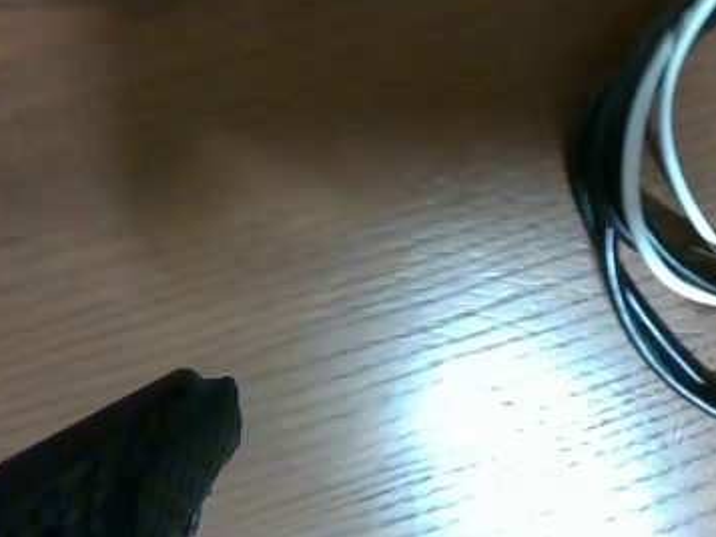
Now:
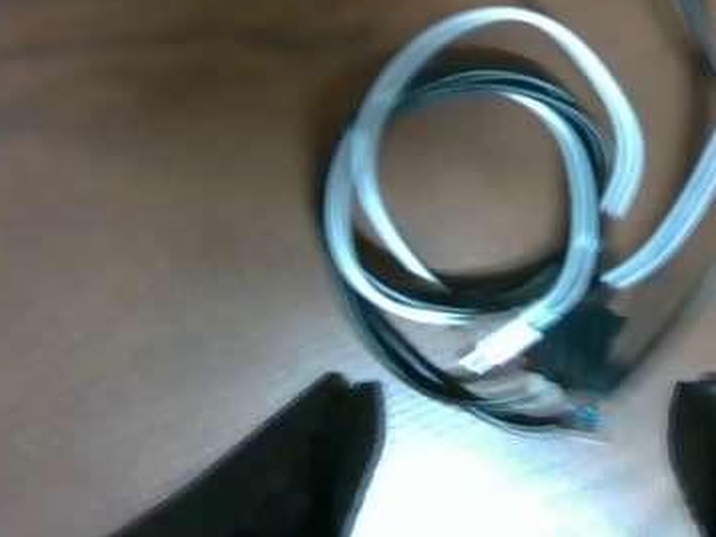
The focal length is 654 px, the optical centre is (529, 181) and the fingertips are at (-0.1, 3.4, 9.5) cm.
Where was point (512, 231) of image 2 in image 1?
out of view
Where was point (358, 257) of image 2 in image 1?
[638, 220]
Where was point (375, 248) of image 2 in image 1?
[660, 210]
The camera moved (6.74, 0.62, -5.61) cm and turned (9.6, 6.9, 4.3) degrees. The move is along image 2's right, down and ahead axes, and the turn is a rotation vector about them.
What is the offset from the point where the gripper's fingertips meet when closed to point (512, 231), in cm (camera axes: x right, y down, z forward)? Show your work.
In image 1: out of view, so can't triangulate
Estimated depth ≈ 22.5 cm
Right of the camera = (x − centre x) × depth / focal length = (512 − 529) × 22.5 / 654 = -0.6 cm
Down from the camera = (y − centre y) × depth / focal length = (231 − 181) × 22.5 / 654 = 1.7 cm
Offset = (right, down, depth) − fingertips = (-0.6, 1.7, 22.5) − (-0.1, 3.4, 9.5) = (-0.5, -1.7, 13.0) cm
Is that point where the fingertips would close? no
